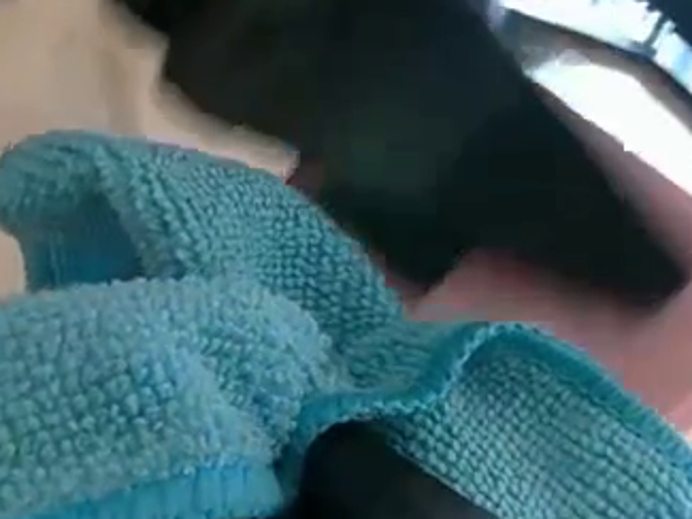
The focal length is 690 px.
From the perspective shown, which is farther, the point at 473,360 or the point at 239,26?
the point at 239,26

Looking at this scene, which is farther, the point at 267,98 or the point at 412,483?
the point at 267,98

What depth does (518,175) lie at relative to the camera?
123 mm

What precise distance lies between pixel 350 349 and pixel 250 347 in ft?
0.058

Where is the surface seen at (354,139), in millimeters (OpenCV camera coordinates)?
(1, -20, 121)

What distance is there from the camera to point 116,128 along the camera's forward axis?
257 millimetres

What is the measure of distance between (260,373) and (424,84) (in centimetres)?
6.2

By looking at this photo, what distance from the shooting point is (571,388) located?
0.089m

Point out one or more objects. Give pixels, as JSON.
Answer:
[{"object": "cloth", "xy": [171, 392]}]

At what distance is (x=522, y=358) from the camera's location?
3.54 inches

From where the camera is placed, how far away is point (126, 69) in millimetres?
294

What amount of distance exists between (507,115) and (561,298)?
0.033m

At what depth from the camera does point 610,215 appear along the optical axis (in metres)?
0.126

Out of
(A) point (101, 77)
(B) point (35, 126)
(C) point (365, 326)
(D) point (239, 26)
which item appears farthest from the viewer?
(A) point (101, 77)

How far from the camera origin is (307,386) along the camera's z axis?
0.081 metres

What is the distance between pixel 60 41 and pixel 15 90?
0.164 feet

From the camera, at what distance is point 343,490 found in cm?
7.1

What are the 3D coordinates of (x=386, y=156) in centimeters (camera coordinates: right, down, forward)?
(0.6, -1.7, 12.2)
